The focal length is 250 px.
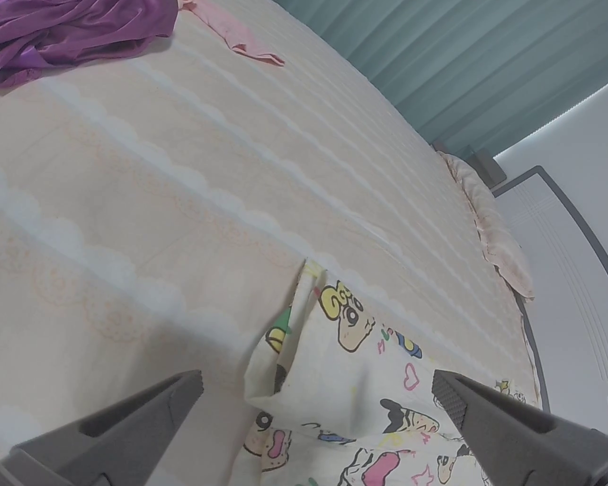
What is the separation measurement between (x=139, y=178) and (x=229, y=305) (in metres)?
0.09

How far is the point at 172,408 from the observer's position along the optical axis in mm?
66

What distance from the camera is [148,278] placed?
10.4cm

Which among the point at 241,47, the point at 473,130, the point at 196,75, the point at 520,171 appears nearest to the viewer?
the point at 196,75

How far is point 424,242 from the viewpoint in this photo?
0.34 metres

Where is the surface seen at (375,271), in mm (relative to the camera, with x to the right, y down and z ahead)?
(66, 26, 220)

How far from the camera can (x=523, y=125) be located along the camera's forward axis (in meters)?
1.13

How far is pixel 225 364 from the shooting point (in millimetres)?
105

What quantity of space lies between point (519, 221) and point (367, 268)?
1.27 metres

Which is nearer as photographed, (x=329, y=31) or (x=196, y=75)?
(x=196, y=75)

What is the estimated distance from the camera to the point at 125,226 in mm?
107

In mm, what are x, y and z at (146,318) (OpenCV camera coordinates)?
(-69, 32, 94)

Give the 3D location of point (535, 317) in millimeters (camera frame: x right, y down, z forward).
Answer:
(941, 293, 723)

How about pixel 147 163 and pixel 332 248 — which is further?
pixel 332 248

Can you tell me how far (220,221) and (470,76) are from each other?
1.59m

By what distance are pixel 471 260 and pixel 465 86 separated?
120.7 centimetres

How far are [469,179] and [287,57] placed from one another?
37.49 inches

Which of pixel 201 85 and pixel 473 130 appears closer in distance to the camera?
pixel 201 85

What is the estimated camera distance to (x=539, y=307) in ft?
2.38

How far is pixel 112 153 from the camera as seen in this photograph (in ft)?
0.39

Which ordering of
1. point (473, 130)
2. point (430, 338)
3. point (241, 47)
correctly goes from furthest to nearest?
1. point (473, 130)
2. point (241, 47)
3. point (430, 338)

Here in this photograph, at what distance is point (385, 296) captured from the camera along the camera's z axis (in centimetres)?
21.1

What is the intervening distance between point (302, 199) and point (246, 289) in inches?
3.89
